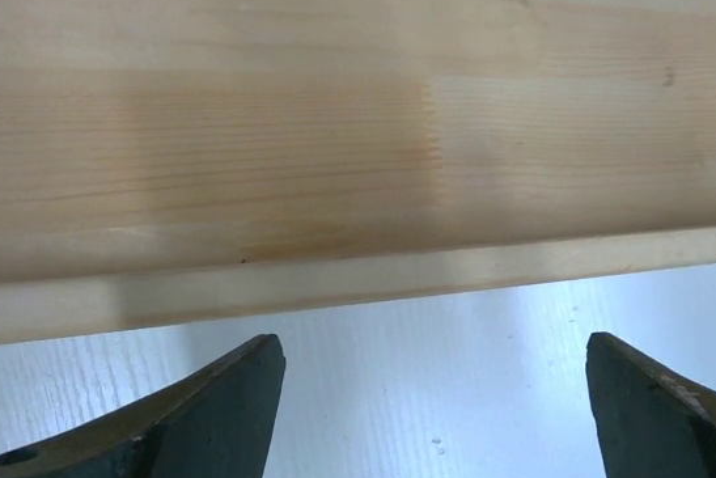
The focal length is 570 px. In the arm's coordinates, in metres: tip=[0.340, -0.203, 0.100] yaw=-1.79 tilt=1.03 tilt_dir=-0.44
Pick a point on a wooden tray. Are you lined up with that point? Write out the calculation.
Wooden tray: pixel (194, 139)
Spot straight below the gripper: (359, 342)
Offset right in the image: about -0.066 m
Offset up in the image: about 0.079 m
Image right, in the arm's axes = (cos(yaw), sin(yaw)) = (cos(-1.79), sin(-1.79)) = (-0.217, -0.976)
Image up, in the arm's axes = (-sin(yaw), cos(yaw)) = (0.976, -0.217)
Move = offset right * image right + offset up * image up = -0.066 * (-0.217, -0.976) + 0.079 * (0.976, -0.217) = (0.091, 0.047) m
Target = tip + move = (0.340, -0.203) + (0.091, 0.047) = (0.431, -0.156) m
Distance to move = sqrt(0.091^2 + 0.047^2) = 0.102 m
Lined up (within 0.02 m)? 0.102 >= 0.02, so no
